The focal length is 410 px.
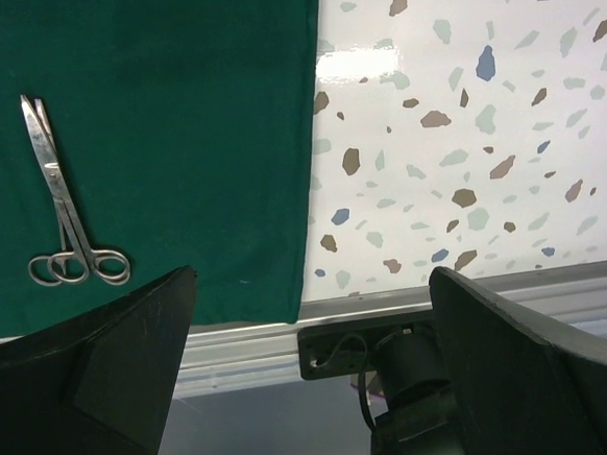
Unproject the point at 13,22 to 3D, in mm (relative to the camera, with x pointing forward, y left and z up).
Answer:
(205, 144, 101)

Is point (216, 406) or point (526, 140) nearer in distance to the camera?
point (526, 140)

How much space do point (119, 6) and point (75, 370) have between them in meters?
0.20

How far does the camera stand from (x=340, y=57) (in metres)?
0.24

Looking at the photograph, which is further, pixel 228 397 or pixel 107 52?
pixel 228 397

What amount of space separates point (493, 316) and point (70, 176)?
0.840 feet

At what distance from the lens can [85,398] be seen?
8.0 centimetres

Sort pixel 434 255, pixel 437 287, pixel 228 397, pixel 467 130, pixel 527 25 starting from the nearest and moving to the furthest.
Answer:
pixel 437 287, pixel 527 25, pixel 467 130, pixel 434 255, pixel 228 397

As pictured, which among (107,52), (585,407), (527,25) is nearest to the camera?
(585,407)

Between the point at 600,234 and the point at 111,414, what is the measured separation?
407 millimetres

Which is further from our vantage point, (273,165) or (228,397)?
(228,397)

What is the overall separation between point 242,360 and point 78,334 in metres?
0.32

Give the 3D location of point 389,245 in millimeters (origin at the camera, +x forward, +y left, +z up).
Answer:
(330, -70, -15)

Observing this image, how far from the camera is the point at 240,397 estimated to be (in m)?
0.42

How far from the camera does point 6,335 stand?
329 mm

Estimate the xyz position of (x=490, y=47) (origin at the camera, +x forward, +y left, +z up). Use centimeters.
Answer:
(24.4, -11.4, 11.0)

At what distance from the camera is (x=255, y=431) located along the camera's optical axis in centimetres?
46.3

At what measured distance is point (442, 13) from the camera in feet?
0.75

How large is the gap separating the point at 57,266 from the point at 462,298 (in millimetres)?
285

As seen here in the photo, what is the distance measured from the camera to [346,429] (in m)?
0.49

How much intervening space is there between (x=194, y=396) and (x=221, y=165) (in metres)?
0.26

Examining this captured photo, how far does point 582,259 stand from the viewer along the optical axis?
37.1 cm

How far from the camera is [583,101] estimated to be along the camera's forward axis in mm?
274
